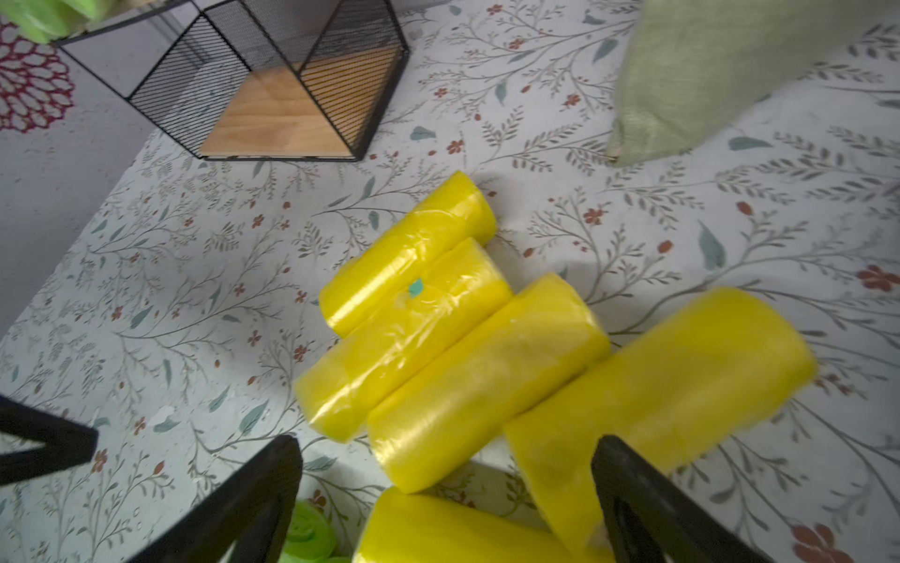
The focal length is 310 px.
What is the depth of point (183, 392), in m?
0.293
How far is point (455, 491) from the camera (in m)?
0.187
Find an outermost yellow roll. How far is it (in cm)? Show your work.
Location: (454, 216)
Edge pixels: (330, 325), (483, 196)
Apparent size = sqrt((483 - 330)**2 + (325 - 196)**2) = 200 px
Real size ~ 13.4 cm
Distance from the camera = focal length * real size / apparent size = 310 * 13.4 / 200 = 20.8 cm
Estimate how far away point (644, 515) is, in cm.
7.3
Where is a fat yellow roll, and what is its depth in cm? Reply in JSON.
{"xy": [420, 528], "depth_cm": 14.9}
